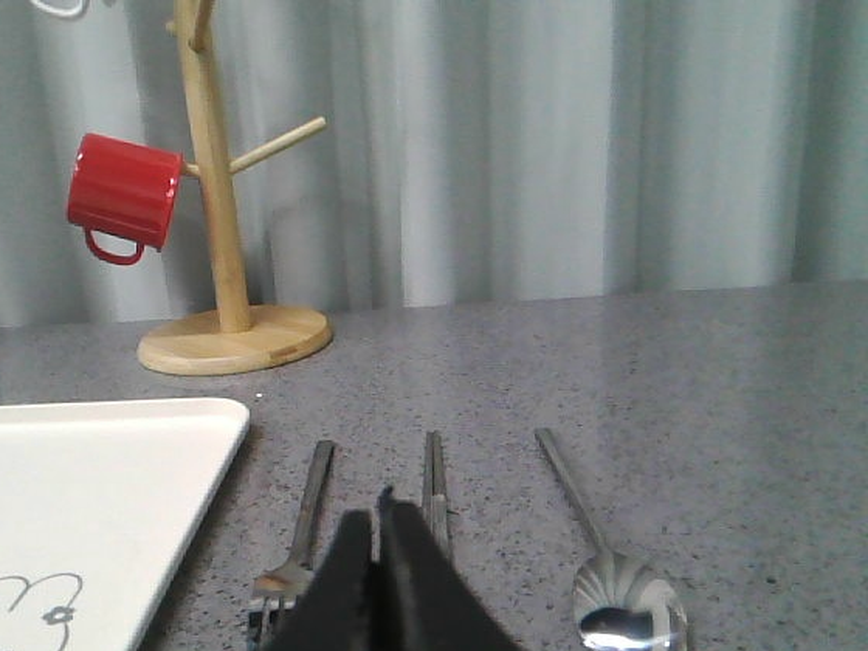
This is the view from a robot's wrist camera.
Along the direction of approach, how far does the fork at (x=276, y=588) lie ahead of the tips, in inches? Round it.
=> 5 in
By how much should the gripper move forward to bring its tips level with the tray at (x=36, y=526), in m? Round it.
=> 0.20 m
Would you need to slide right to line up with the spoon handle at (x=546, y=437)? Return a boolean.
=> true
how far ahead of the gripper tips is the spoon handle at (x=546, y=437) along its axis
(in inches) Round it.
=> 10 in
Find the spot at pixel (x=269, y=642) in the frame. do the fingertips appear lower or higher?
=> higher
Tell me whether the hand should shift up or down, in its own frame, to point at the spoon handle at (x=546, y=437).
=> down
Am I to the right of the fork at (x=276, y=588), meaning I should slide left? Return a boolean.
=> true
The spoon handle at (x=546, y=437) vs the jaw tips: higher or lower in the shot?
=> higher
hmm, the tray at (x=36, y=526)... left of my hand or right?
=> left
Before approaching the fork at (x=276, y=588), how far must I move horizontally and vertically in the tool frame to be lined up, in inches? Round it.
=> left: 1 in, down: 4 in
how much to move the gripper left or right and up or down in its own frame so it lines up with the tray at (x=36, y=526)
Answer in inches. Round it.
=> left: 6 in, down: 5 in
